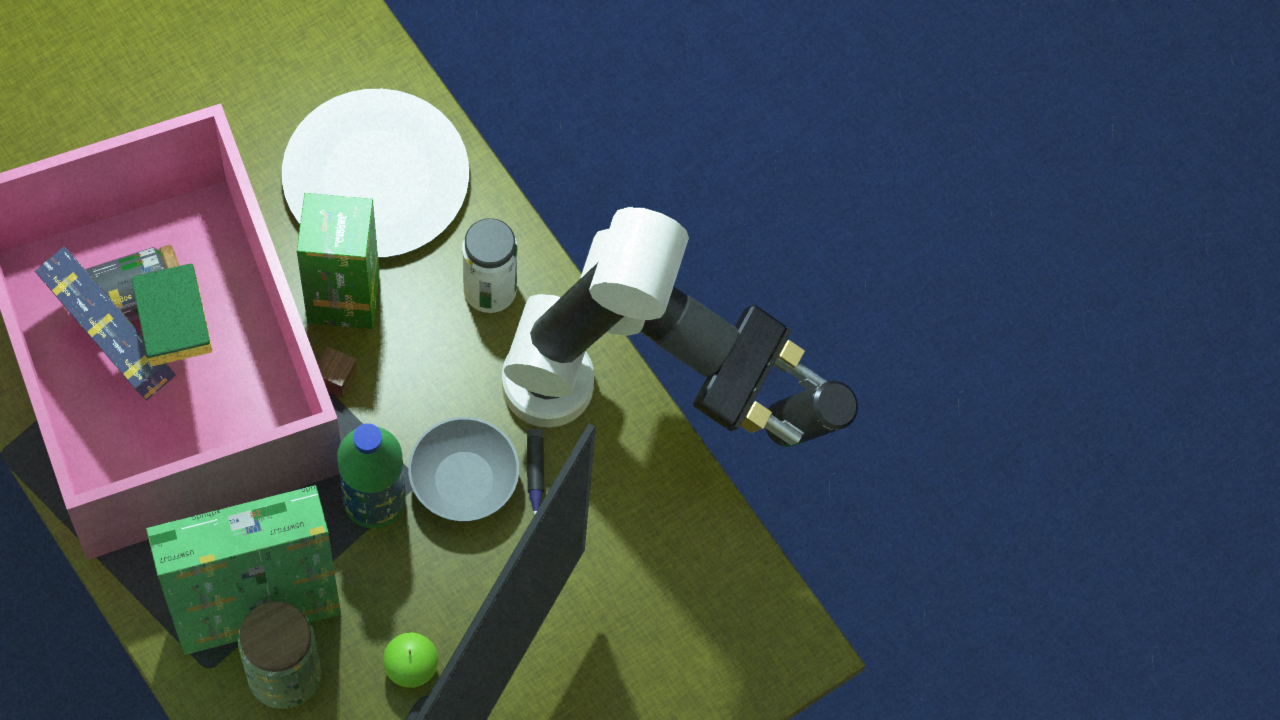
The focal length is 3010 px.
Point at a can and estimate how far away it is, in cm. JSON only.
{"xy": [816, 411], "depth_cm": 321.0}
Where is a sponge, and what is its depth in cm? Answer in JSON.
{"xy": [171, 314], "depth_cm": 327.9}
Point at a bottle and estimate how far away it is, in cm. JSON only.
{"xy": [372, 476], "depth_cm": 321.9}
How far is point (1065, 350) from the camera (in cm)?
414.3
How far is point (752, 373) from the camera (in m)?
3.246
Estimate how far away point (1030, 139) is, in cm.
426.2
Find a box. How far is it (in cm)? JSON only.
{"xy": [244, 565], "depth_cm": 307.7}
